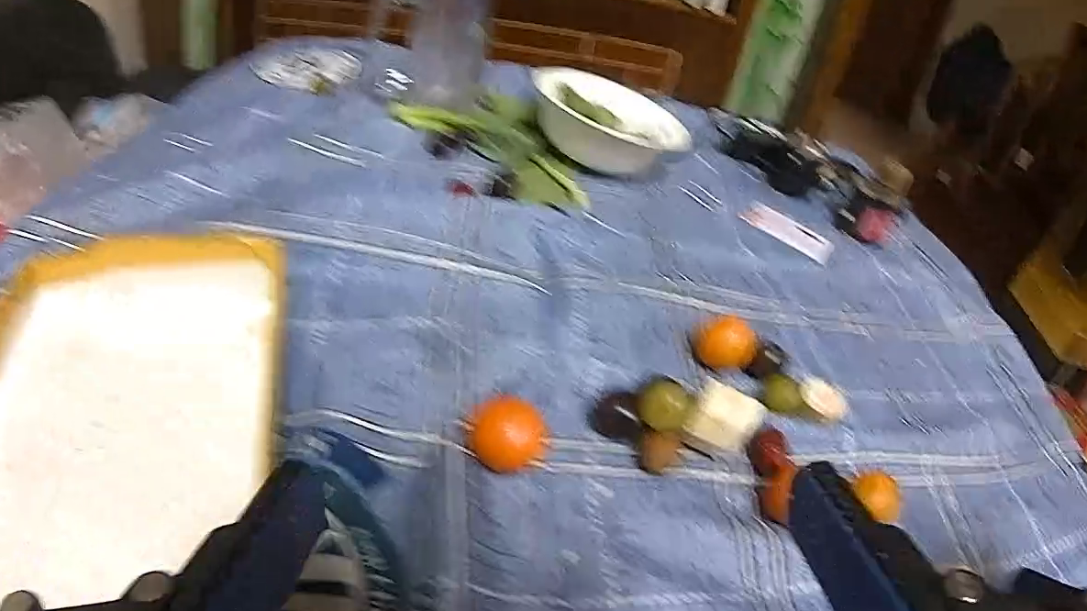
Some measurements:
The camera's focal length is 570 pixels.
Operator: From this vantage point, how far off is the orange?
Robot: 23.9 centimeters
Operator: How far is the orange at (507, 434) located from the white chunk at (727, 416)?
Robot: 10.8 centimeters
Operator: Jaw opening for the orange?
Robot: 3.6 centimeters
